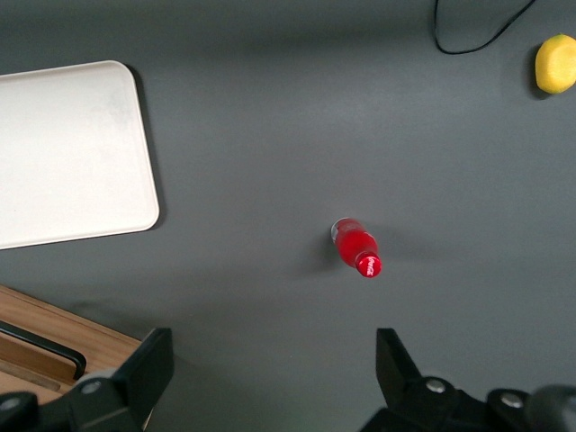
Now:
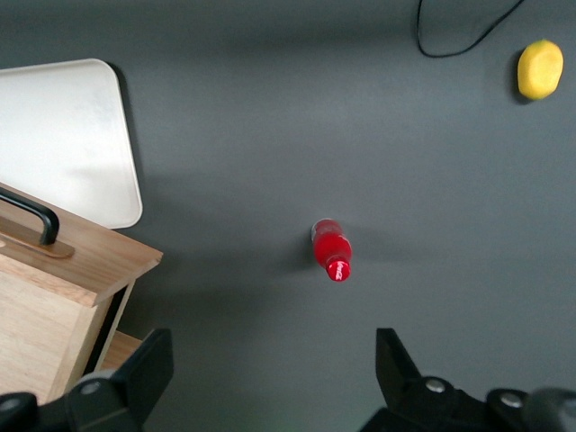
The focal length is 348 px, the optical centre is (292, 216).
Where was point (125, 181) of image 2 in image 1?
[141, 183]
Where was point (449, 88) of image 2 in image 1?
[467, 84]
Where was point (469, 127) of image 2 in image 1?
[487, 123]
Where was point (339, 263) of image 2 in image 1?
[370, 258]
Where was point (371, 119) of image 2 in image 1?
[389, 116]
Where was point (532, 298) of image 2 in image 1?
[554, 294]
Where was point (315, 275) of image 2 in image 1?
[335, 276]
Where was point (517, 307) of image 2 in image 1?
[539, 304]
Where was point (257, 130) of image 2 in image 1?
[276, 129]
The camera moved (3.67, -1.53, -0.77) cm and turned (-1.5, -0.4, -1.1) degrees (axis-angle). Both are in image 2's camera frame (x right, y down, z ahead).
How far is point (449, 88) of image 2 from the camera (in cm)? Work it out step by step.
In image 1: (467, 84)
Lens distortion: small
Without the rotation = (467, 84) rotated by (1.5, 0.4, 1.1) degrees = (475, 76)
Shift in x = 475 − 449 = 26 px
Pixels from centre = 475 − 292 = 183 px
Depth = (focal length × move right − pixels from centre × move ahead) / shift = (348 × 3.67 − 183 × (-0.77)) / 26 = (1277.16 − (-140.91)) / 26 = 1418.07 / 26 = 54.5 cm
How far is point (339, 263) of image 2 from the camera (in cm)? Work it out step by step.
In image 1: (370, 258)
Lens distortion: small
Without the rotation = (370, 258) rotated by (1.5, 0.4, 1.1) degrees = (372, 250)
Shift in x = 372 − 339 = 33 px
Pixels from centre = 372 − 292 = 80 px
Depth = (focal length × move right − pixels from centre × move ahead) / shift = (348 × 3.67 − 80 × (-0.77)) / 33 = (1277.16 − (-61.6)) / 33 = 1338.76 / 33 = 40.6 cm
